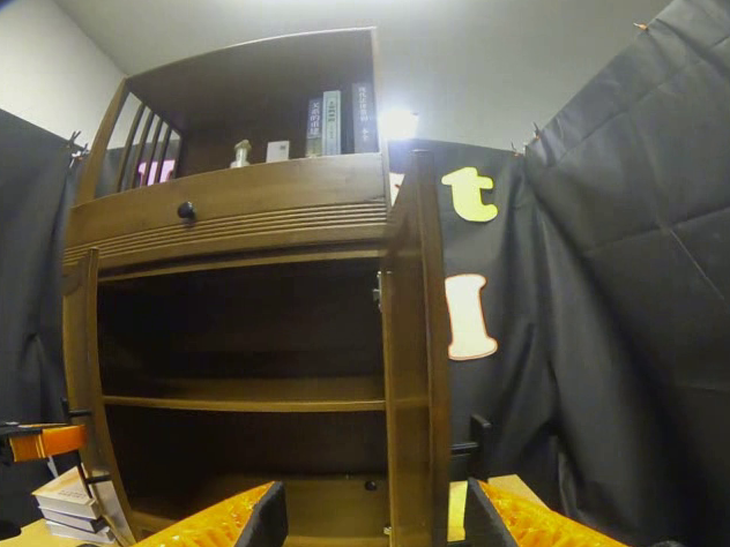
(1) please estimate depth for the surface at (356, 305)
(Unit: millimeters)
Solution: 791 mm
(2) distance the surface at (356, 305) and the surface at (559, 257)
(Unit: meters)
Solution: 0.65 m
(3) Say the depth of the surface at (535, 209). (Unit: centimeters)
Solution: 117 cm
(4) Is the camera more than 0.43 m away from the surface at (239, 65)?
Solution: yes
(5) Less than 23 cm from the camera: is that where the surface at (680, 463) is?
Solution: no
